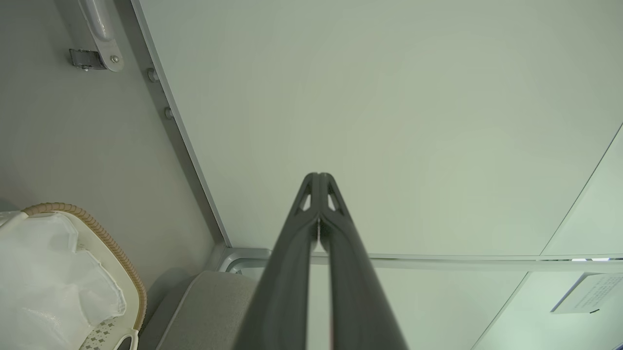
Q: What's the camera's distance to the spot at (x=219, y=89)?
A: 592 millimetres
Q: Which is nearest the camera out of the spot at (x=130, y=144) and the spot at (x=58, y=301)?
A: the spot at (x=58, y=301)
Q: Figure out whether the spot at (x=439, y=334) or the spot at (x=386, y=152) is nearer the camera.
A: the spot at (x=386, y=152)
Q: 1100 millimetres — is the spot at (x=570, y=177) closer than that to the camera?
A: yes
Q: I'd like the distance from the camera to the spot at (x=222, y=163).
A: 714 millimetres
